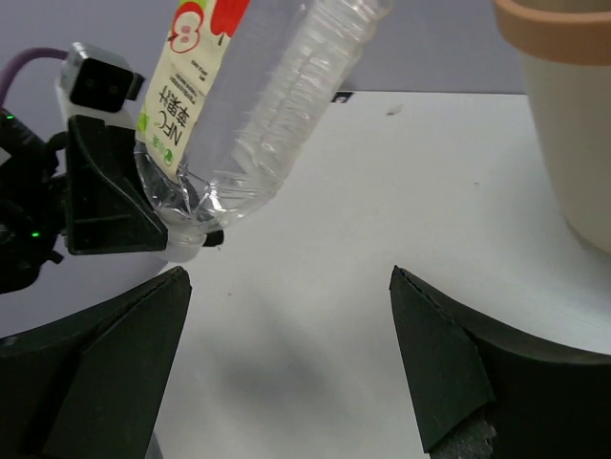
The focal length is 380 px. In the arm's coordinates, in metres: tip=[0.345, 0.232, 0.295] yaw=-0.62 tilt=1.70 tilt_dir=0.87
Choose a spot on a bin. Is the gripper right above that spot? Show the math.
Bin: at (569, 124)
Spot straight below the gripper: below the picture
Gap right in the picture ≈ 0.157 m
Gap up in the picture ≈ 0.137 m
Picture right, in the arm's axes = (cos(yaw), sin(yaw)) = (cos(-0.62), sin(-0.62)) = (0.814, -0.581)
Picture up, in the arm's axes = (-sin(yaw), cos(yaw)) = (0.581, 0.814)
Move = gap right × picture right + gap up × picture up = 0.157 × (0.814, -0.581) + 0.137 × (0.581, 0.814) = (0.207, 0.020) m
Goal = tip + move = (0.345, 0.232) + (0.207, 0.020) = (0.552, 0.252) m
Distance to move = √(0.207² + 0.020²) = 0.208 m
Lined up (within 0.02 m)? 0.208 ≥ 0.02, so no
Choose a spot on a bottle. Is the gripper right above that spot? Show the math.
Bottle: at (272, 115)
Spot straight below the gripper: below the picture
Gap right in the picture ≈ 0.001 m
Gap up in the picture ≈ 0.097 m
Picture right, in the arm's axes = (cos(yaw), sin(yaw)) = (cos(-0.62), sin(-0.62)) = (0.814, -0.581)
Picture up, in the arm's axes = (-sin(yaw), cos(yaw)) = (0.581, 0.814)
Move = gap right × picture right + gap up × picture up = 0.001 × (0.814, -0.581) + 0.097 × (0.581, 0.814) = (0.057, 0.078) m
Goal = tip + move = (0.345, 0.232) + (0.057, 0.078) = (0.402, 0.310) m
Distance to move = √(0.057² + 0.078²) = 0.097 m
Lined up (within 0.02 m)? 0.097 ≥ 0.02, so no
